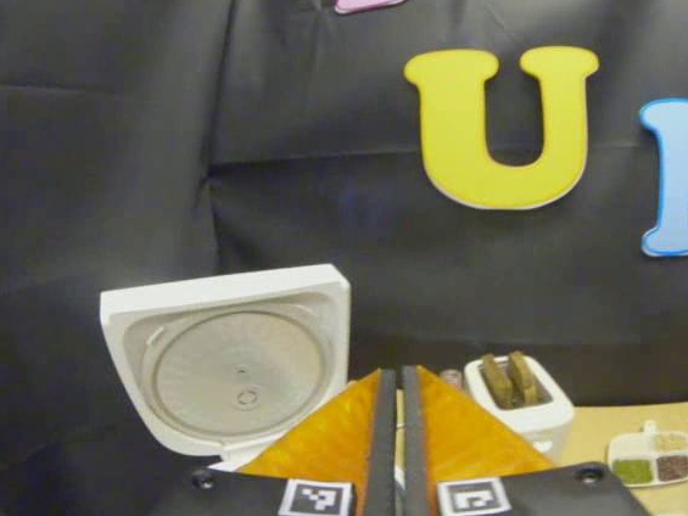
camera depth of the surface at (621, 151):
53.6 cm
more remote of the surface at (122, 446) and the surface at (227, 426):
The surface at (122, 446)
farther target (the surface at (684, 195), the surface at (269, 386)):
The surface at (684, 195)
distance camera to the surface at (447, 29):
62.1 cm
distance camera to the surface at (649, 194):
52.7 cm
